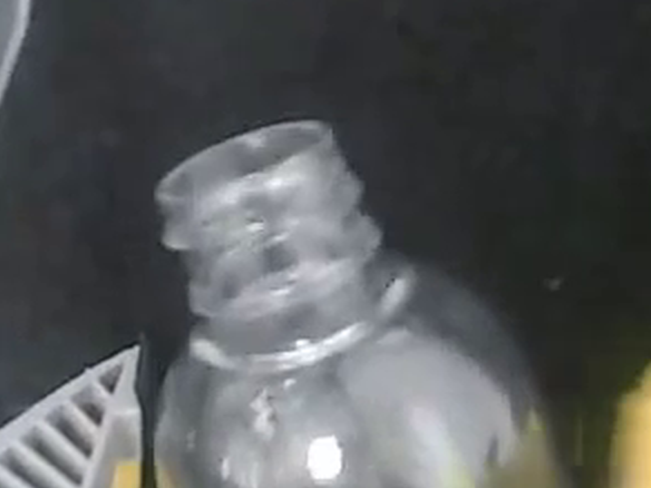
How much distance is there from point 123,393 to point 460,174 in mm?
51

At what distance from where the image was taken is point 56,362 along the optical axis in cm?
12.8

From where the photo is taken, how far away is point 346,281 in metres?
0.112

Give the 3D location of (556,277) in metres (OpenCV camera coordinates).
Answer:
(0.031, 0.004, 0.138)

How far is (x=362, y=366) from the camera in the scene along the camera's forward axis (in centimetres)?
11.1

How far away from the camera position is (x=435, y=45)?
0.127m

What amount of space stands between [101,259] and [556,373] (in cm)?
6.4

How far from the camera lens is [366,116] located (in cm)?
12.8

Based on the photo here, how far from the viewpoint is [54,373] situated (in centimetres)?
12.9

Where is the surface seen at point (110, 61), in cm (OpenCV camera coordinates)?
(-2.6, -2.2, 12.0)

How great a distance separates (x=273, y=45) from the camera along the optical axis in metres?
0.123

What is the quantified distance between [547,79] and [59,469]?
7.6cm

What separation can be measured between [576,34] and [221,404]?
0.211 ft

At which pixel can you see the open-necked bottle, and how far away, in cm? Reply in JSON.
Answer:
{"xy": [333, 453], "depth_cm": 10.8}

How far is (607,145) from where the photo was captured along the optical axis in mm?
135
